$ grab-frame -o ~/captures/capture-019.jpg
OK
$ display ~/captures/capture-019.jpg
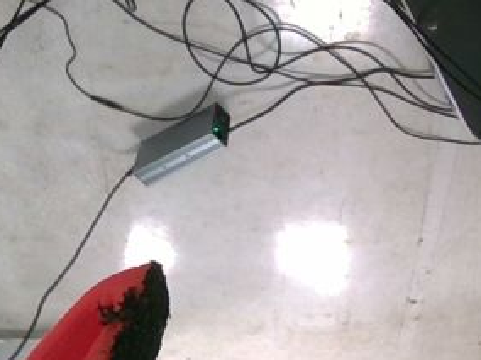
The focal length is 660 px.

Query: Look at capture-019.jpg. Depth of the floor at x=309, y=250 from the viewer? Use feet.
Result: 5.5 ft
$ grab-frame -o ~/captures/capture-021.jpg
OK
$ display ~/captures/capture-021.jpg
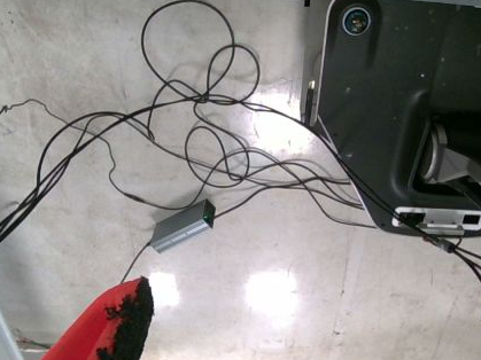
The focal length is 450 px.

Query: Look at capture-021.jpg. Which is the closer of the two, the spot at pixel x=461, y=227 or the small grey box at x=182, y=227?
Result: the spot at pixel x=461, y=227
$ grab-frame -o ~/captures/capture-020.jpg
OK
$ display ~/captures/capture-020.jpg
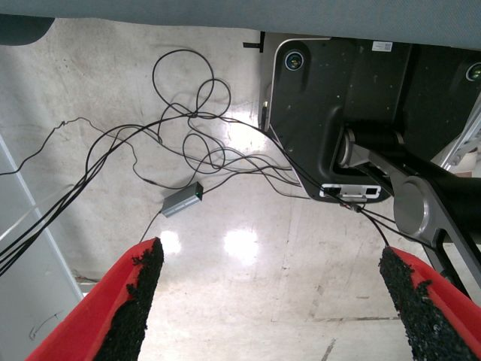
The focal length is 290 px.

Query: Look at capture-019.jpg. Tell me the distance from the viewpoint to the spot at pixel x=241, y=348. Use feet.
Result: 6.6 ft
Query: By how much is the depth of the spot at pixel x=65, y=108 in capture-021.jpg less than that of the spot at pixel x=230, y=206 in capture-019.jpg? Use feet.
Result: 1.1 ft
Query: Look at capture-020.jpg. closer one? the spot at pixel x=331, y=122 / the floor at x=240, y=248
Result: the spot at pixel x=331, y=122
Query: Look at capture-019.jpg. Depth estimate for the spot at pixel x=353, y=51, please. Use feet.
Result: 4.1 ft
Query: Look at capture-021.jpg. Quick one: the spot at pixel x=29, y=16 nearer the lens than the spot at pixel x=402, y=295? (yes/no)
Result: yes
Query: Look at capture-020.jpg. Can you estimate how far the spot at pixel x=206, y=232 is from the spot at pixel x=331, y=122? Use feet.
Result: 3.2 ft
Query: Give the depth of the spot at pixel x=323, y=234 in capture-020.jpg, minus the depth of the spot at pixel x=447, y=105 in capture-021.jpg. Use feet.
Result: 2.5 ft
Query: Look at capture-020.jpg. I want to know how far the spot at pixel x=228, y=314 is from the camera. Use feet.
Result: 7.1 ft
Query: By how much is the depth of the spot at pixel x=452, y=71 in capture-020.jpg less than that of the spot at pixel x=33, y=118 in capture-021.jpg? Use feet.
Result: 1.5 ft
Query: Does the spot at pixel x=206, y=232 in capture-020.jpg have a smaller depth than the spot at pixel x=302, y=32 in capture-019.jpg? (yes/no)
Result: no
